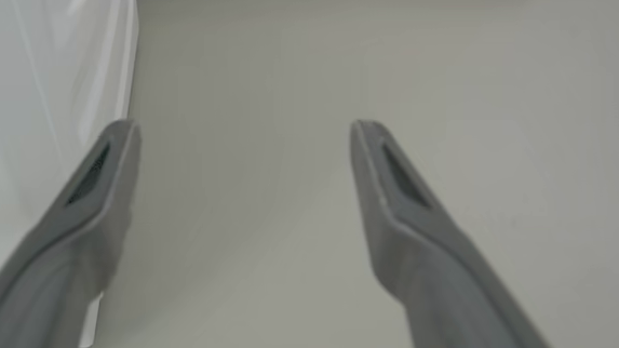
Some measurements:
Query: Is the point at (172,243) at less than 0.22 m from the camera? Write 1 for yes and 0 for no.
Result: 0
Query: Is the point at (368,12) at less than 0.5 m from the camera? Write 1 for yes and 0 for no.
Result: 0
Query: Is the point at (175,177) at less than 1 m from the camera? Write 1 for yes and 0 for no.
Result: 1
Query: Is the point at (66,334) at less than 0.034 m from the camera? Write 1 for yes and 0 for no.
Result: 0
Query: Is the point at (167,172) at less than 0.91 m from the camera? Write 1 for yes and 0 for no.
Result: 1
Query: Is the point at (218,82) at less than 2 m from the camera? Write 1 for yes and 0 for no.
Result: 1
